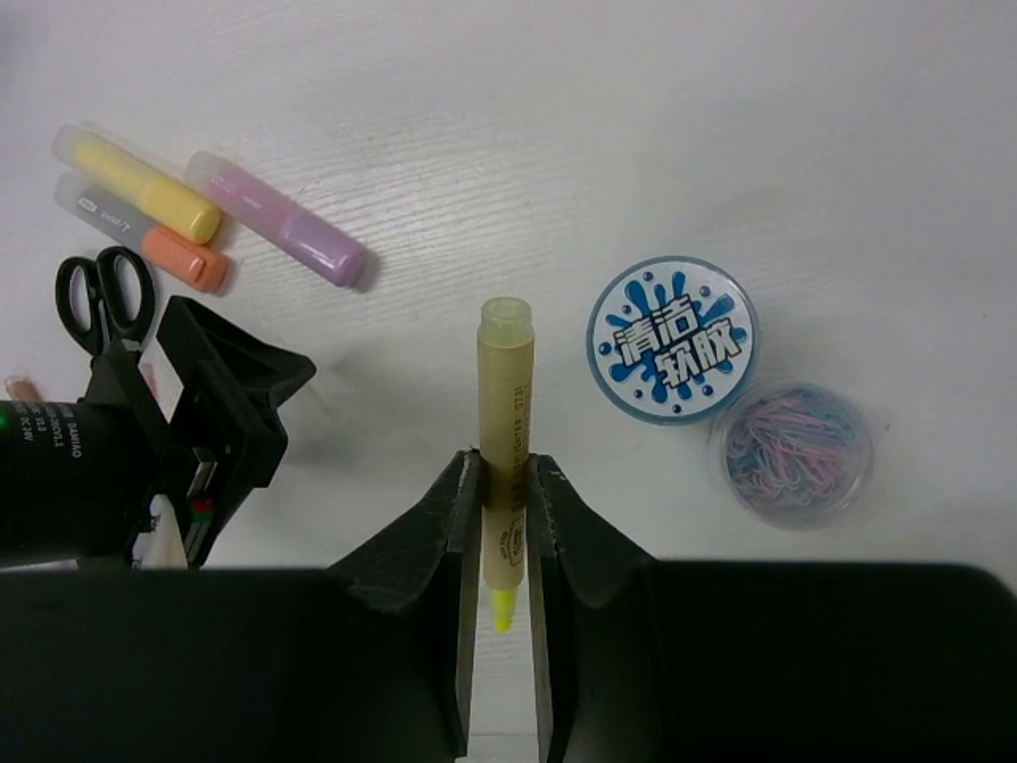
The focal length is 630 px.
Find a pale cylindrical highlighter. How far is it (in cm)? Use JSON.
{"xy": [274, 215], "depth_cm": 32.7}
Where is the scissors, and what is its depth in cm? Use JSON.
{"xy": [112, 321], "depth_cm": 36.2}
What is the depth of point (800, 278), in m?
0.285
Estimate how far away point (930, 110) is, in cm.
27.0
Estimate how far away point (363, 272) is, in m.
0.332
